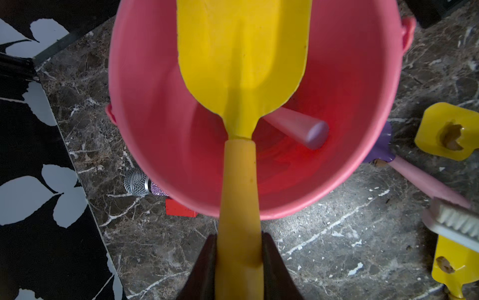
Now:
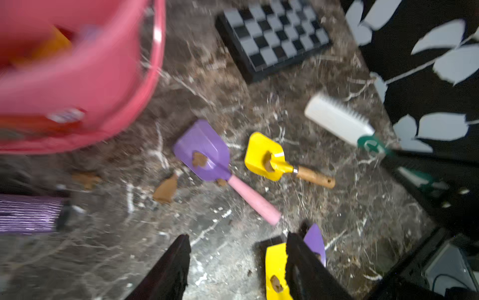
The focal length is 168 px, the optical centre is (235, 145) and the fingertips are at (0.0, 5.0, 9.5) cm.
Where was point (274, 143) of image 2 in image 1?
[465, 112]
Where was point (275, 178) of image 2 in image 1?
[460, 158]
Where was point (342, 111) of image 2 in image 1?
out of view
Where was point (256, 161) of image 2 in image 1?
[431, 137]
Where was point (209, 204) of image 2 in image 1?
[363, 183]
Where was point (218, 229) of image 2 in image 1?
[374, 206]
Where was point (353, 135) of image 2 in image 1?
out of view
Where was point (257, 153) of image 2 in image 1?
[433, 127]
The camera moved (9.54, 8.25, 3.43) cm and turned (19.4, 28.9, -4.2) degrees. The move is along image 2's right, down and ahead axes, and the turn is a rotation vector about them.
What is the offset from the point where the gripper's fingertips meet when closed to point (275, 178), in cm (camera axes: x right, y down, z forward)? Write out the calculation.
Same point in image 1: (460, 158)
Lens distortion: small
Without the rotation = (460, 158) rotated by (-19.4, -28.9, 4.2) degrees = (317, 213)
Shift in x = 317 - 275 = 42 px
Pixels from centre = 317 - 235 = 82 px
Depth = (focal length × move right - pixels from centre × move ahead) / shift = (168 × 9.54 - 82 × 3.43) / 42 = (1602.72 - 281.26) / 42 = 1321.46 / 42 = 31.5 cm
Right of the camera ≈ 7.5 cm
Down from the camera ≈ 5.8 cm
From the fingertips = (right, down, depth) - fingertips = (7.5, 5.8, 31.5) - (0.0, 5.0, 9.5) = (7.5, 0.8, 22.0) cm
If I closed now, would that point be between the fingertips? no
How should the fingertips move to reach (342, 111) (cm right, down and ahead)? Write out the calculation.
Same point in image 1: out of view, so can't triangulate
Depth ≈ 23.3 cm
Right of the camera ≈ 14.9 cm
Down from the camera ≈ -4.5 cm
From the fingertips = (right, down, depth) - fingertips = (14.9, -4.5, 23.3) - (0.0, 5.0, 9.5) = (14.9, -9.5, 13.8) cm
If I closed now, would that point be between the fingertips? no
